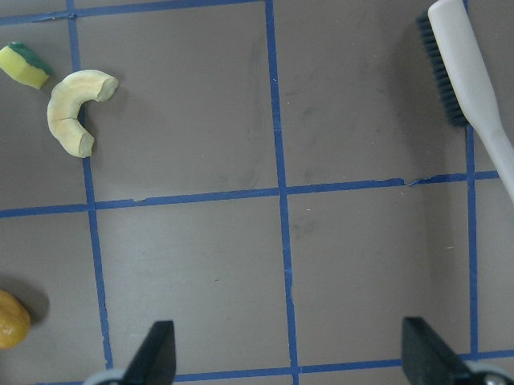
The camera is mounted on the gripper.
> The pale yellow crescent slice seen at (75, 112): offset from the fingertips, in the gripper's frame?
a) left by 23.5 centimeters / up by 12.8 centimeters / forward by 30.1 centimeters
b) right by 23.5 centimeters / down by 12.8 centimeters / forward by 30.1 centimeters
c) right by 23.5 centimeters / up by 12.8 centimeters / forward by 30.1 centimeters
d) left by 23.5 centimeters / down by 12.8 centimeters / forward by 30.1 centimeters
a)
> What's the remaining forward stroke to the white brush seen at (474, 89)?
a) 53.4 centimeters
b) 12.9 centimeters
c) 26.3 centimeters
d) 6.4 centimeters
c)
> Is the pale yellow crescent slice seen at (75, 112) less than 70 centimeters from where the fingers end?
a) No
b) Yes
b)
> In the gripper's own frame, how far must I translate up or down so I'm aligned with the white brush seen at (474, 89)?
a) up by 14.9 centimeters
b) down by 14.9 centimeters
a)
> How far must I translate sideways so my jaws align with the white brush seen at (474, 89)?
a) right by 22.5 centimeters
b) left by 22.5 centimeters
a)
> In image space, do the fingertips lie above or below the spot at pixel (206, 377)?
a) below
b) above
b)
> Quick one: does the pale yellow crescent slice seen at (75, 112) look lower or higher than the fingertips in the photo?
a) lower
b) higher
b)
